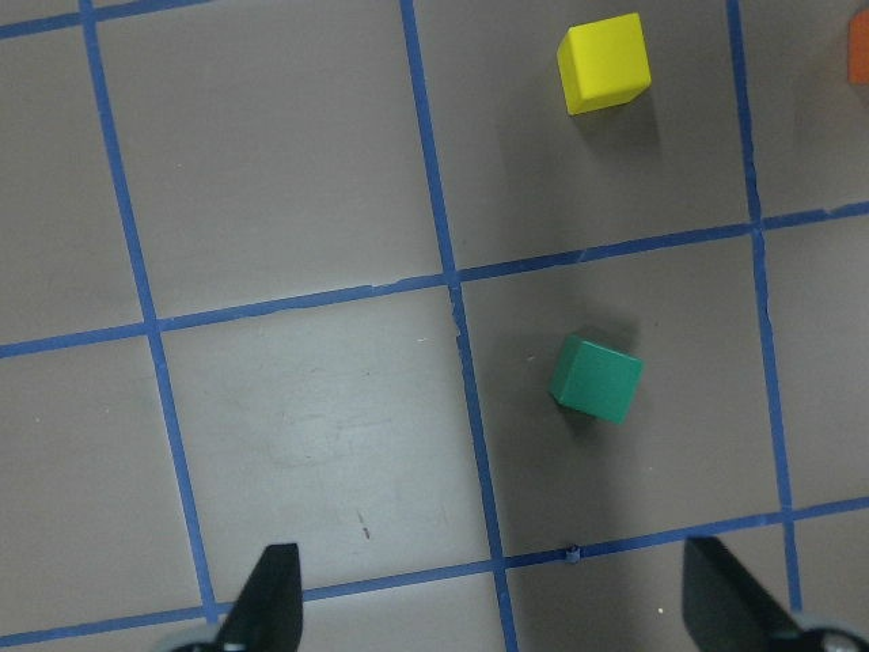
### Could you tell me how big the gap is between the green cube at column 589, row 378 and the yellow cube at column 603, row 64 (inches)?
6.3

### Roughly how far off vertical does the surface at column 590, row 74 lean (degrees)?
88

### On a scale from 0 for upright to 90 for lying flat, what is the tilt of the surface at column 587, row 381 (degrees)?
89

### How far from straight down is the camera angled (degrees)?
5

